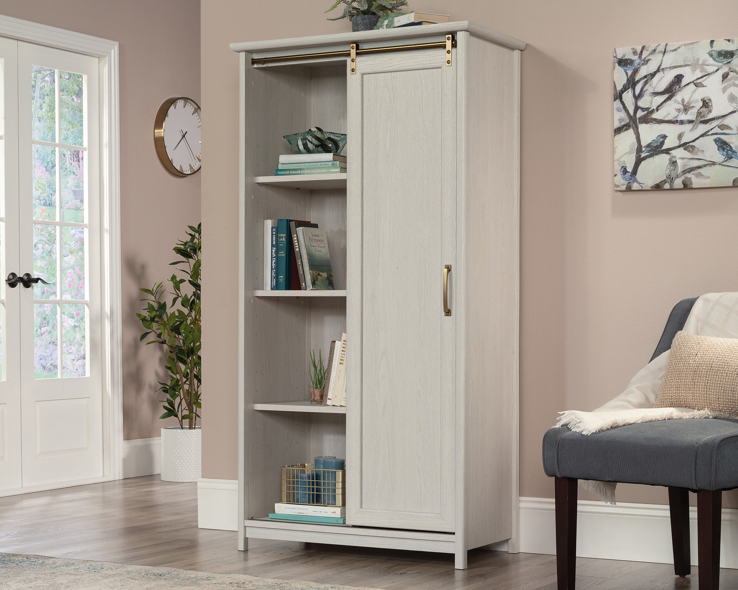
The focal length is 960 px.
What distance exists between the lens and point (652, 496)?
3189 mm

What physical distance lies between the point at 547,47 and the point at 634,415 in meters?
1.41

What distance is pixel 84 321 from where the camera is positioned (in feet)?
16.5

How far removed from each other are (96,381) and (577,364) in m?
2.80

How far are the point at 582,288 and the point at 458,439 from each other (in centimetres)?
71

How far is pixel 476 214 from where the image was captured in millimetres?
3127

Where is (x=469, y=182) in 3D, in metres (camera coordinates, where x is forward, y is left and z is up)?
(3.08, -0.32, 0.36)

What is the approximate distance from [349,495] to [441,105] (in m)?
1.32

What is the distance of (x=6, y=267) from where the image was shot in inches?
183

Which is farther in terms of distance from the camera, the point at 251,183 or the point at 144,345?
the point at 144,345

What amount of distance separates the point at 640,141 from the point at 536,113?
1.24 ft

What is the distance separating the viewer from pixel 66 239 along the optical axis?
496cm

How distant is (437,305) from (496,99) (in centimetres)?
75

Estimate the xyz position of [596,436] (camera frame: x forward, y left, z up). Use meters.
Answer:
(2.53, -0.60, -0.37)

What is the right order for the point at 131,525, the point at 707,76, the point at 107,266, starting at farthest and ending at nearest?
the point at 107,266
the point at 131,525
the point at 707,76

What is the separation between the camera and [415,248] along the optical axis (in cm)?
314

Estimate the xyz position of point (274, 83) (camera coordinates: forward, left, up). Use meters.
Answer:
(3.56, 0.35, 0.78)

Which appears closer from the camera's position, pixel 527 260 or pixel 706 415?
pixel 706 415

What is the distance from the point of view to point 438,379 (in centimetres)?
309

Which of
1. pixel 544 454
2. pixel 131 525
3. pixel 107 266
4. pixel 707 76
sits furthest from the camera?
pixel 107 266

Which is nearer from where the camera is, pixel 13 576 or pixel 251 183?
pixel 13 576

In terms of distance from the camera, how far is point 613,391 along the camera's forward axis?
325cm

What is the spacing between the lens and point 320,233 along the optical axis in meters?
3.52
